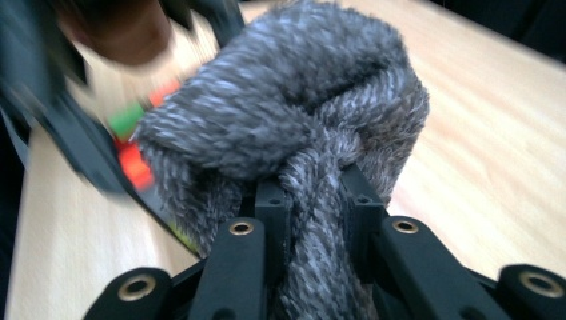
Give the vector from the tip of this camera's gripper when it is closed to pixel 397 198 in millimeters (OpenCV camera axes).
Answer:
(82, 24, 117)

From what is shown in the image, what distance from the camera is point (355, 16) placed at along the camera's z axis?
0.309ft

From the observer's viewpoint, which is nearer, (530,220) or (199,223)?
(199,223)

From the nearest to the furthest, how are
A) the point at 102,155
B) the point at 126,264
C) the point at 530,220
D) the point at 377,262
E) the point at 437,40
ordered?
the point at 377,262 → the point at 102,155 → the point at 126,264 → the point at 530,220 → the point at 437,40

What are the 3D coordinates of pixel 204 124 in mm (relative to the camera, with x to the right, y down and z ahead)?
(-22, -10, 81)

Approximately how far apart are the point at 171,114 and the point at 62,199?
195 millimetres

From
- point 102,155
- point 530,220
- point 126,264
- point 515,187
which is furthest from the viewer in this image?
point 515,187

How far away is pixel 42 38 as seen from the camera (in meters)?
0.098

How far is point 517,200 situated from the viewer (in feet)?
0.758

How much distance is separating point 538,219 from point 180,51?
1.320ft

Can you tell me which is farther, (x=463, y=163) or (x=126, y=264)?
(x=463, y=163)

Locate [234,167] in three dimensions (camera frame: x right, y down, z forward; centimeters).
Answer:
(-1.4, 0.2, 8.4)

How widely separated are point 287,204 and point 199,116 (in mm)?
35

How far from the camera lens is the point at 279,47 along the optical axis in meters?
0.087

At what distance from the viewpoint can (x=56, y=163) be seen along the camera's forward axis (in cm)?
24.2

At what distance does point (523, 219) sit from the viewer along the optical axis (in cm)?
21.9

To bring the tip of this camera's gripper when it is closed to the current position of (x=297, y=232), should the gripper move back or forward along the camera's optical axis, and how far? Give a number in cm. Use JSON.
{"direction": "back", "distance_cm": 3.1}

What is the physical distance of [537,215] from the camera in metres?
0.222

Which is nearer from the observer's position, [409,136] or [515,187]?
[409,136]

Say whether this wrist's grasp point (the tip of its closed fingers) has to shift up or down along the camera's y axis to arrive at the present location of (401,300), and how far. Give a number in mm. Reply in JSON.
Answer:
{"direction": "down", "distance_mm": 23}

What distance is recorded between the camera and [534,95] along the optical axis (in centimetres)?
33.1

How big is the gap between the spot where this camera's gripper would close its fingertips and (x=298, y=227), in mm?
34

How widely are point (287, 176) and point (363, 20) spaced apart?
5.7cm

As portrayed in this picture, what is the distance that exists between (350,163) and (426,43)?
0.400 m

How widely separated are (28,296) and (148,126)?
171mm

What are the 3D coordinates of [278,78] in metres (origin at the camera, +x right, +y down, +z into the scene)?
(-0.001, -0.024, 0.086)

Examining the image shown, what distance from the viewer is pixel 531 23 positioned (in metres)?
1.122
